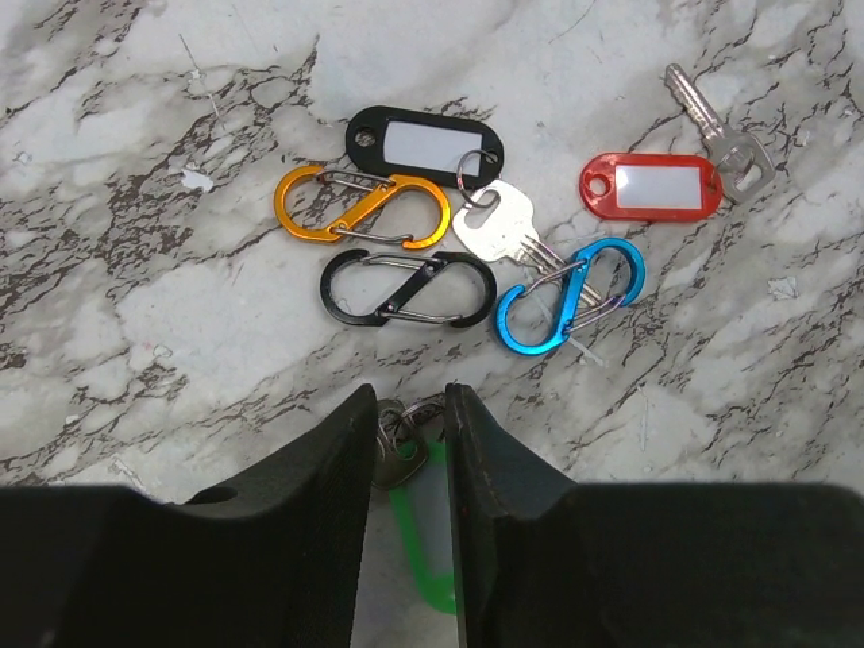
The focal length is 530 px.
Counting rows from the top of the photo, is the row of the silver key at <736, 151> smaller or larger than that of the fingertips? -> smaller
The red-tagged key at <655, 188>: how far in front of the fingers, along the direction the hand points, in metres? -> 0.064 metres
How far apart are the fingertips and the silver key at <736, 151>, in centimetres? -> 13.8 centimetres
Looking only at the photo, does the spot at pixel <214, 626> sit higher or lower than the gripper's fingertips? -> lower
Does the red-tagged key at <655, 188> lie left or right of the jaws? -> right
